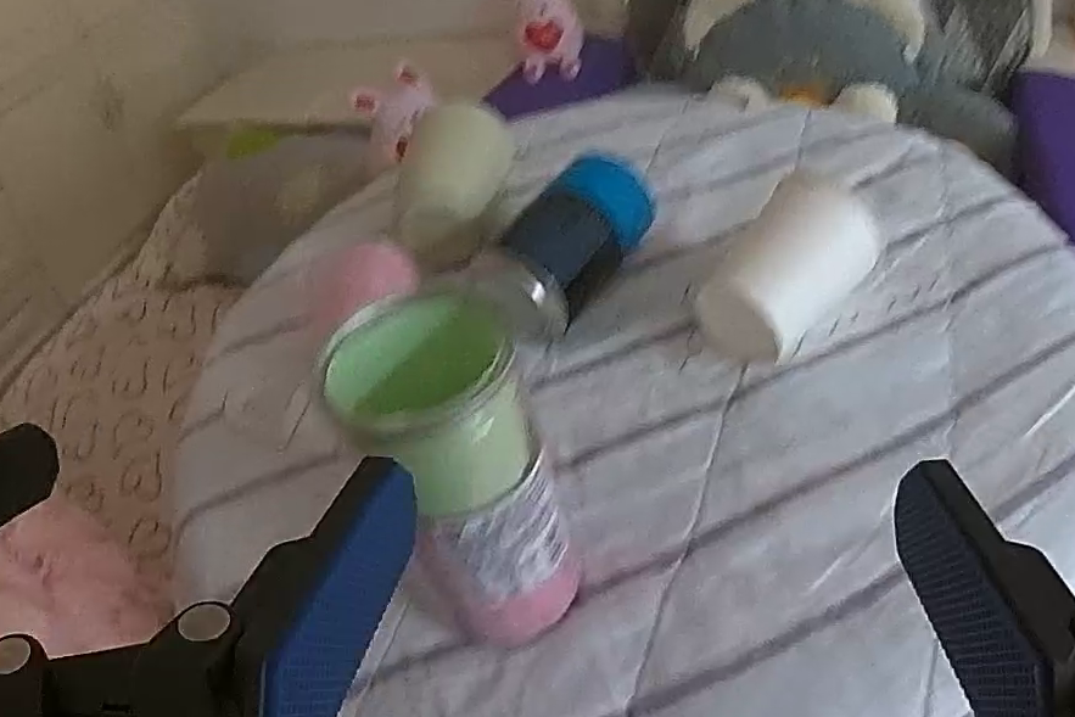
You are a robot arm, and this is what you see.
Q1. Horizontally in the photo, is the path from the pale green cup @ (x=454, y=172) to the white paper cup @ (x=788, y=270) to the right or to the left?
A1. right

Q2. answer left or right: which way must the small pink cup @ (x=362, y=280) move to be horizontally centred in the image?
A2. right

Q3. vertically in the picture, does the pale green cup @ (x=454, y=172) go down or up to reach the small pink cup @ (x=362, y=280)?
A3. down

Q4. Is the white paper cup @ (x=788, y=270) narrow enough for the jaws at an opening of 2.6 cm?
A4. No.

